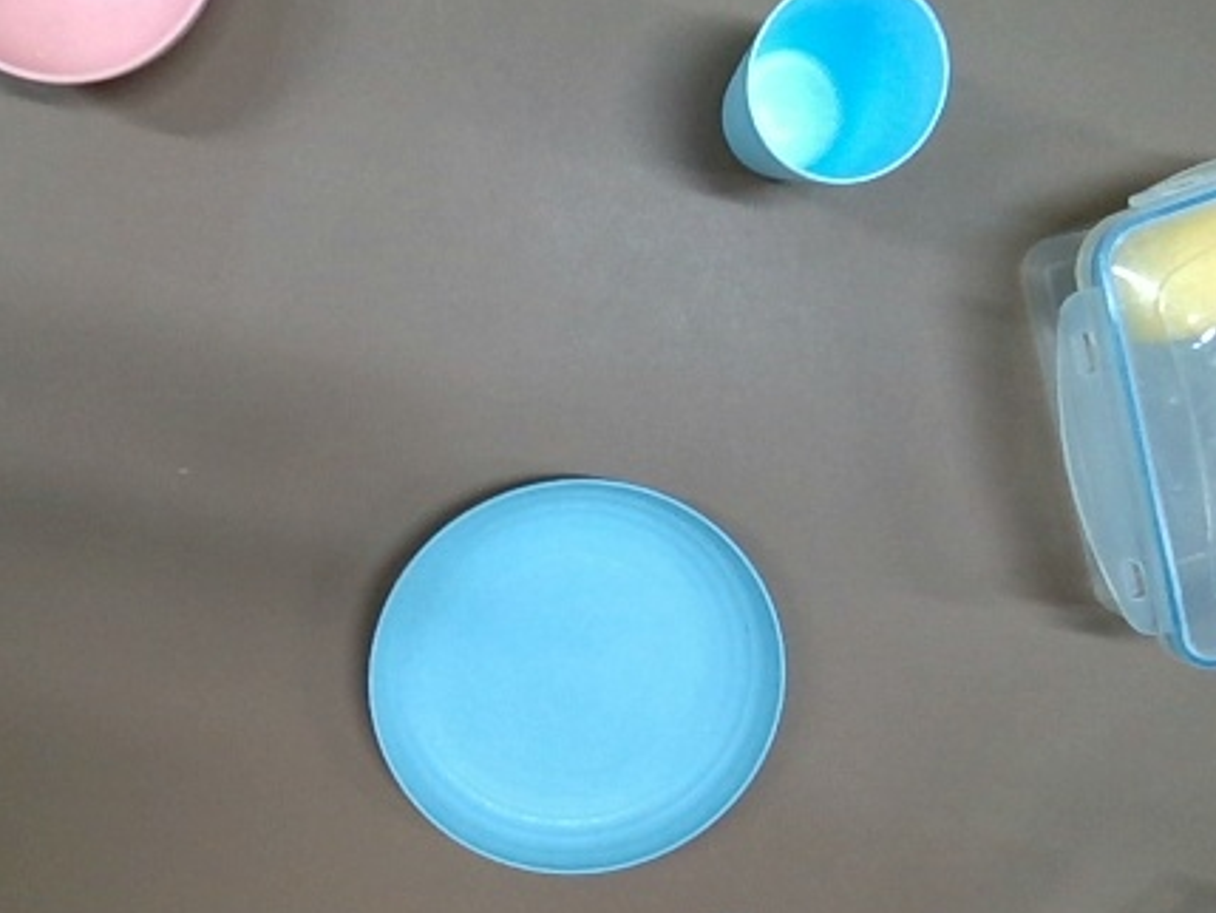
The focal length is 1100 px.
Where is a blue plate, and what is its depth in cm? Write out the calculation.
Position in the image: (576, 647)
Edges: (369, 676), (783, 676)
Apparent size = 783 - 369 = 414 px
Real size: about 20.1 cm
Distance from the camera = focal length * real size / apparent size = 1100 * 20.1 / 414 = 53.4 cm
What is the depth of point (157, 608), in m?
0.54
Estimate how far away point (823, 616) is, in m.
0.54
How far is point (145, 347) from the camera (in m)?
0.51
